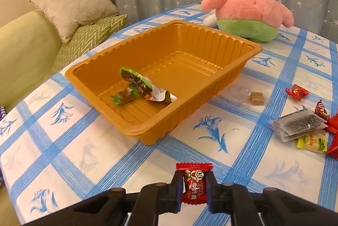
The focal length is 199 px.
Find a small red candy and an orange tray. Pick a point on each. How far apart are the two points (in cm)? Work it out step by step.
Small red candy: pixel (195, 183), depth ~ 13.8 cm
Orange tray: pixel (158, 75), depth ~ 35.5 cm
Offset across the image ~ 15.2 cm
Depth offset = 35.5 - 13.8 = 21.7 cm
Straight-line distance = sqrt(offset across the image**2 + depth offset**2) = sqrt(15.2**2 + 21.7**2) = 26.5 cm
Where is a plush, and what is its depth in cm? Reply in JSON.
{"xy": [250, 9], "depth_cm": 36.9}
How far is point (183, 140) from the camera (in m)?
0.256
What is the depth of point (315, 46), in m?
0.482
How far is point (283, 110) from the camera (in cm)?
29.5
